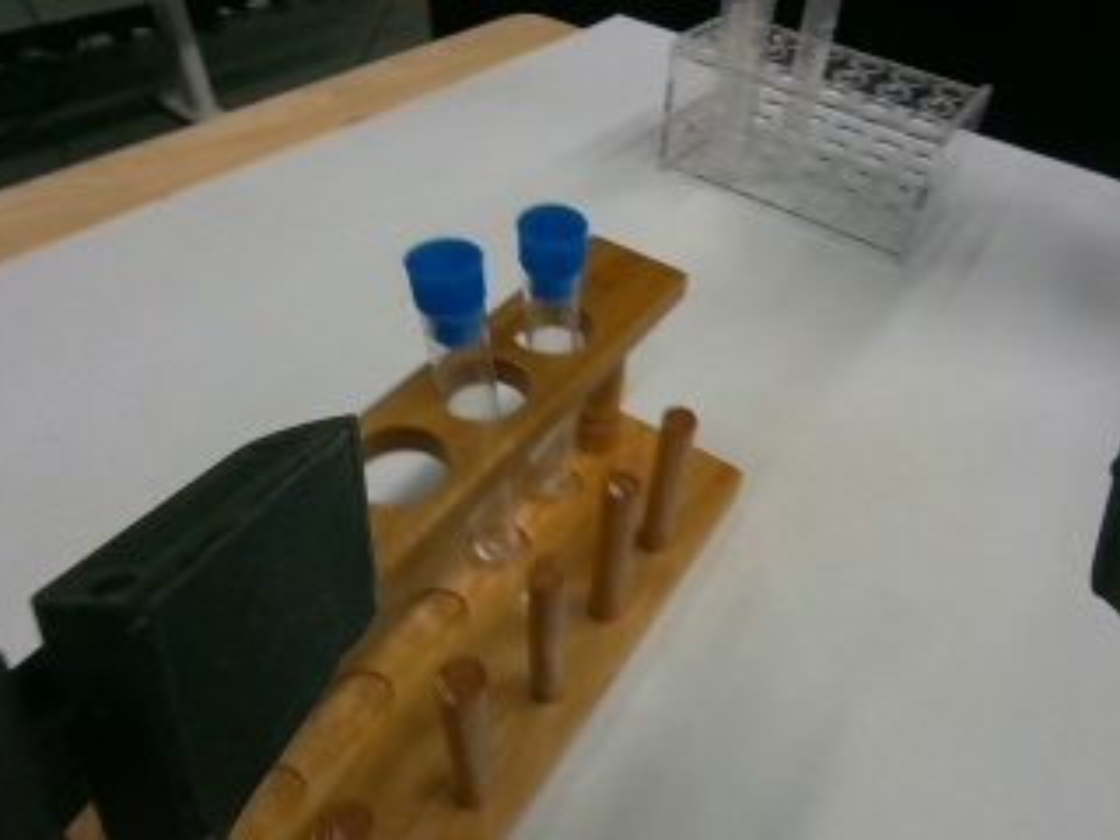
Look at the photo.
> Teleop here, how wide is the blue cap at (x=551, y=222) so I can set the jaws?
1.4 cm
> How long is the blue cap at (x=551, y=222)?
2.2 cm
